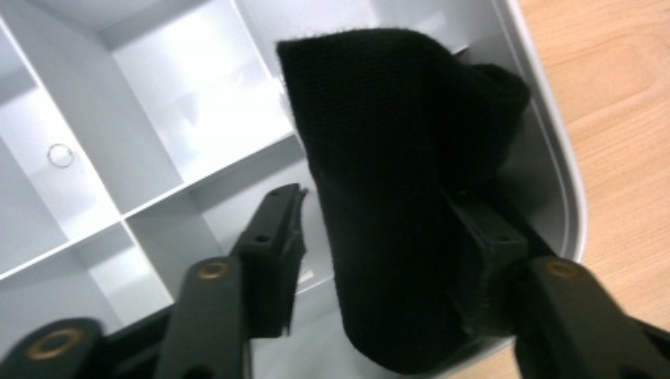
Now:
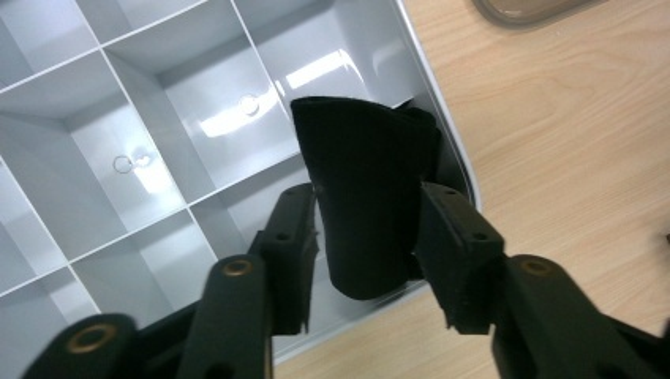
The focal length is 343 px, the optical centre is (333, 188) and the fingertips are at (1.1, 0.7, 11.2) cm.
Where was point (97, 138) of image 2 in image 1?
[26, 119]
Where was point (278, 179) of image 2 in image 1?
[270, 174]
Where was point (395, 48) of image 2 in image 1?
out of view
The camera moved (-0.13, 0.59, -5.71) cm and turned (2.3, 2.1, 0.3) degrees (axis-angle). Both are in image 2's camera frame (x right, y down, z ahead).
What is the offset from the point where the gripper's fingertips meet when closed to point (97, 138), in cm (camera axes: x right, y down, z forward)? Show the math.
Same point in image 1: (26, 119)
Lens distortion: small
With the camera's turn undone = (26, 119) rotated by (-2.3, -2.1, -0.3) degrees = (5, 133)
Shift in x = 5 - 97 = -92 px
Pixels from centre = 5 - 333 = -328 px
Depth = (focal length * move right - pixels from centre * move ahead) / shift = (343 * (-0.13) - (-328) * (-5.71)) / (-92) = (-44.59 - 1872.88) / (-92) = -1917.47 / (-92) = 20.8 cm
Right of the camera ~ -14.5 cm
Down from the camera ~ -3.1 cm
Offset = (right, down, depth) - fingertips = (-14.5, -3.1, 20.8) - (1.1, 0.7, 11.2) = (-15.6, -3.8, 9.6) cm
Is that point where the fingertips would close? no
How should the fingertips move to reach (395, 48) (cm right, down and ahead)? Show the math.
Same point in image 1: out of view, so can't triangulate
Depth ~ 15.8 cm
Right of the camera = (x - centre x) * depth / focal length = (395 - 333) * 15.8 / 343 = 2.9 cm
Down from the camera = (y - centre y) * depth / focal length = (48 - 188) * 15.8 / 343 = -6.4 cm
Offset = (right, down, depth) - fingertips = (2.9, -6.4, 15.8) - (1.1, 0.7, 11.2) = (1.8, -7.1, 4.6) cm
Is that point where the fingertips would close? no
